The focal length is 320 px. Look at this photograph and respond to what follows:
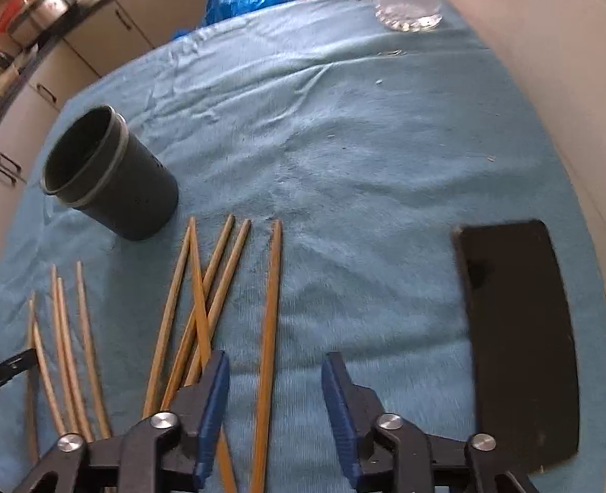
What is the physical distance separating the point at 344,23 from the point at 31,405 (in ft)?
1.89

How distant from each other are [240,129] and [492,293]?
24.8 cm

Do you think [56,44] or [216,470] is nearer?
[216,470]

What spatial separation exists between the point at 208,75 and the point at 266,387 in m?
0.35

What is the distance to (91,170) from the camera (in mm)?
175

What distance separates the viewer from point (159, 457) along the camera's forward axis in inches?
2.32

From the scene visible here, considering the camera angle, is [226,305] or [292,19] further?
[292,19]

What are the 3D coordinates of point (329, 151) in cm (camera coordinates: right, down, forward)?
(2.1, -7.6, 24.7)

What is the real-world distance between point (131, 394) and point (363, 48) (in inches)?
15.54

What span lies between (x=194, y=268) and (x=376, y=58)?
0.885 ft

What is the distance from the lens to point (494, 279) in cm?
17.1

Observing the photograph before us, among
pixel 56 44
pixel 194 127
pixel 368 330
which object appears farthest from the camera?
pixel 56 44

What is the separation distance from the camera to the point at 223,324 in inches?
8.23

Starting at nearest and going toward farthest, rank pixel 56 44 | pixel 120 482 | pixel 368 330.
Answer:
pixel 120 482
pixel 368 330
pixel 56 44

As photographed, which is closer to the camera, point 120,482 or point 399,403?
point 120,482

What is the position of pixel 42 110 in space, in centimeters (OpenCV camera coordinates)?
(-105.1, -61.0, 91.0)

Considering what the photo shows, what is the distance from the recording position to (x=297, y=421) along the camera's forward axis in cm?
17.1

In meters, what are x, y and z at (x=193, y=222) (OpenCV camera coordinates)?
(-0.089, -0.021, 0.249)

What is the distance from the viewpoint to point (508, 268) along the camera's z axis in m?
0.17

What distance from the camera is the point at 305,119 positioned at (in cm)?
26.7

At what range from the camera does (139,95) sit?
37.4 centimetres

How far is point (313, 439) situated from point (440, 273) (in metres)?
0.13

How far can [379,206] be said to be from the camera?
0.22 m
